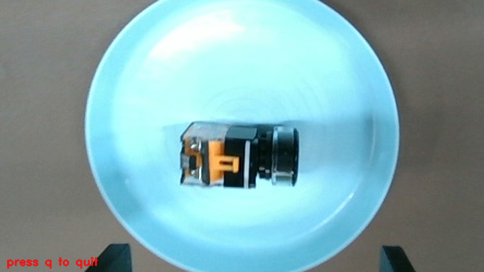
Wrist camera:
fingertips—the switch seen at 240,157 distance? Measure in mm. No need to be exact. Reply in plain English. Something like 77 mm.
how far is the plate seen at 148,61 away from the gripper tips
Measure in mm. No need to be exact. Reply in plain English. Looks like 141 mm.
